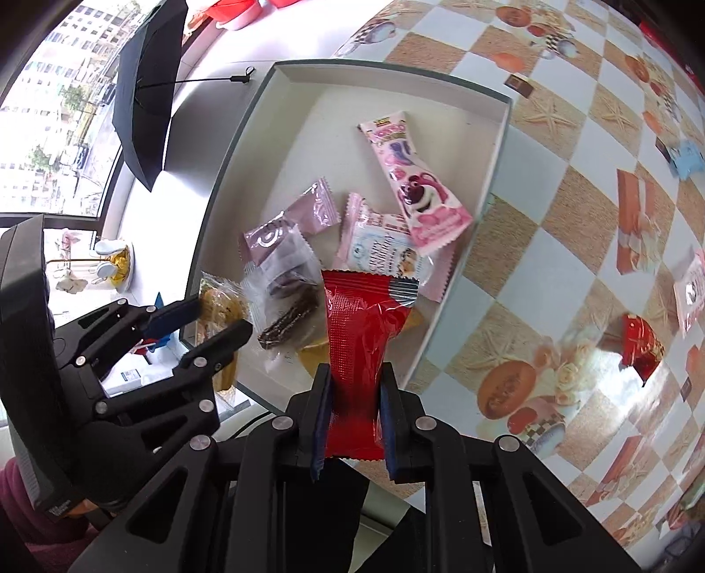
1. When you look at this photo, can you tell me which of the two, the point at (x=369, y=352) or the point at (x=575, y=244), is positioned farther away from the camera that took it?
I'd go with the point at (x=575, y=244).
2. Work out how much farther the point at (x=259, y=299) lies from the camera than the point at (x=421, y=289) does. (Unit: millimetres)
Approximately 27 mm.
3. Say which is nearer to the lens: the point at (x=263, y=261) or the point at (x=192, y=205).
The point at (x=263, y=261), by the look of it.
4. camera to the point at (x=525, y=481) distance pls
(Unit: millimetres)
50 mm or so.
